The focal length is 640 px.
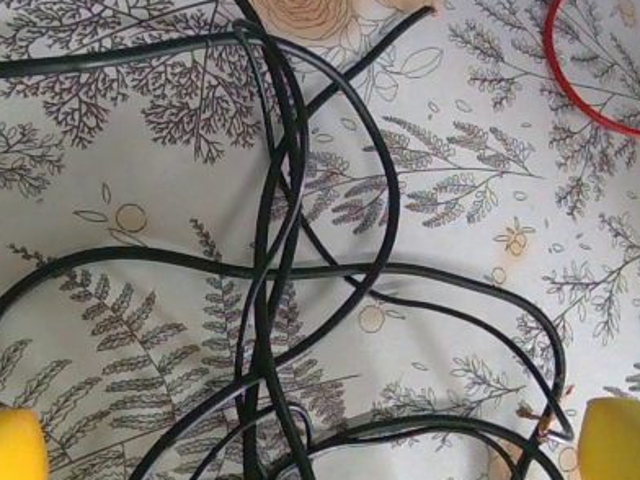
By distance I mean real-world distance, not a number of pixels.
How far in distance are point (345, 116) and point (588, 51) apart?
0.406 feet

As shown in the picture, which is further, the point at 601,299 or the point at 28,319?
the point at 601,299

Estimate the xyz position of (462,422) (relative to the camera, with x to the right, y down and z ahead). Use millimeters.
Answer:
(40, 51, 184)

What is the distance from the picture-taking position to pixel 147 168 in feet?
0.52

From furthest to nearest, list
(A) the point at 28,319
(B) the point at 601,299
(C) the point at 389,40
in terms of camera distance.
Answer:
(B) the point at 601,299
(C) the point at 389,40
(A) the point at 28,319

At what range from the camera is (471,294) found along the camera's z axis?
0.670ft

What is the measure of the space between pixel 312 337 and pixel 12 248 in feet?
0.24

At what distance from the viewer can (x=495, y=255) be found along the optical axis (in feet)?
0.69

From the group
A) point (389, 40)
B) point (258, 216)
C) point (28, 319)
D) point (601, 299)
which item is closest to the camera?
point (28, 319)

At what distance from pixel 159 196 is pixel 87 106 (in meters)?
0.03

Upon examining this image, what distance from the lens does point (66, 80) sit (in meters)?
0.15

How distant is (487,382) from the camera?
20.2 centimetres

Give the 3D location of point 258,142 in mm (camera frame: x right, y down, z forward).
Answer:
(-17, -27, 175)

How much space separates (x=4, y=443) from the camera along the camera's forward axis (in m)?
0.08

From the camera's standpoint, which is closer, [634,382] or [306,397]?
[306,397]

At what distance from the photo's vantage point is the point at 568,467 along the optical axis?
0.21 m

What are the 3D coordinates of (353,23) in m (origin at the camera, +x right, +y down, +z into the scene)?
(0.011, -0.068, 0.198)

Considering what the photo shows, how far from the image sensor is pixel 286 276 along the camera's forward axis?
16.2cm

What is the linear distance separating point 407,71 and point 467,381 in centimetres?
10.0

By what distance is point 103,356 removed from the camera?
0.15 meters

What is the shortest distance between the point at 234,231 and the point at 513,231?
0.331ft

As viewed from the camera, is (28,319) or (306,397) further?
(306,397)

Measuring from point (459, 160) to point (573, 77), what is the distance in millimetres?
73
